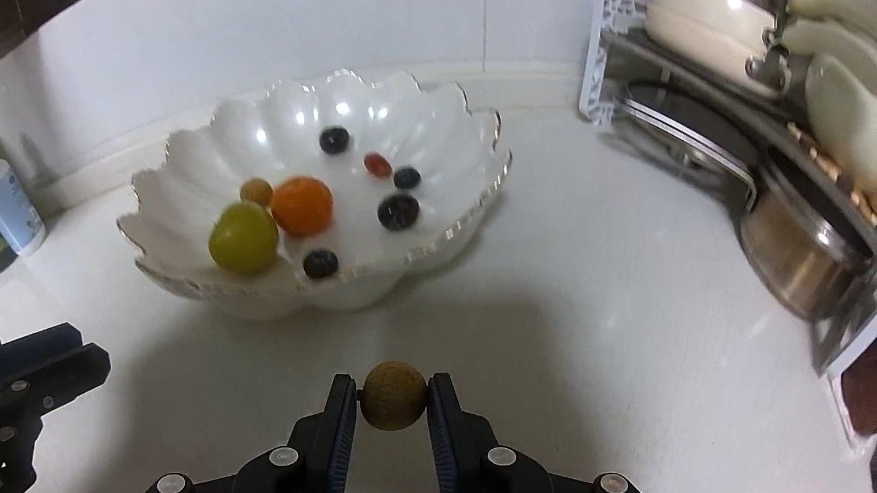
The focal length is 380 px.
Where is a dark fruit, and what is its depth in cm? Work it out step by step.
Location: (397, 211)
Endpoints: (377, 212), (418, 212)
Span in pixels = 418 - 377 = 41 px
Real span ≈ 2.8 cm
Distance = focal length × real span / span in pixels = 380 × 2.8 / 41 = 26.0 cm
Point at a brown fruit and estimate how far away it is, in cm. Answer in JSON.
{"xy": [393, 396], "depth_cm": 11.2}
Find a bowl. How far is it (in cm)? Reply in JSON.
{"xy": [428, 130], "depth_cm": 30.5}
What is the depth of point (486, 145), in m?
0.248
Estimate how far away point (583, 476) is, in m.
0.155
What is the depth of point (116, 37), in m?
0.261
